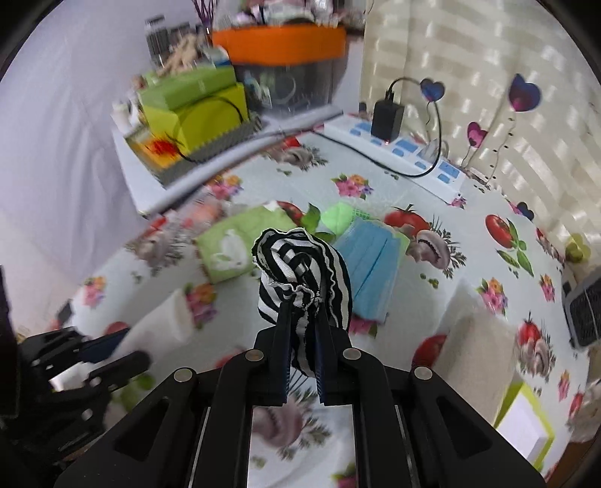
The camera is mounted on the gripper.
Operator: Find the depth of the point at column 442, row 258.
Robot: Approximately 24.2 cm
Operator: Find the depth of the point at column 163, row 331.
Robot: Approximately 13.0 cm
Operator: Find the depth of the point at column 257, row 225.
Robot: Approximately 23.8 cm
Operator: Find the depth of the point at column 279, row 71.
Robot: Approximately 36.2 cm
Operator: Find the depth of the point at column 342, row 290.
Robot: Approximately 11.6 cm
Operator: Find the depth of the point at column 235, row 160.
Robot: Approximately 37.1 cm
Operator: What's the range from the camera to the point at column 169, row 182?
Robot: Approximately 32.8 cm
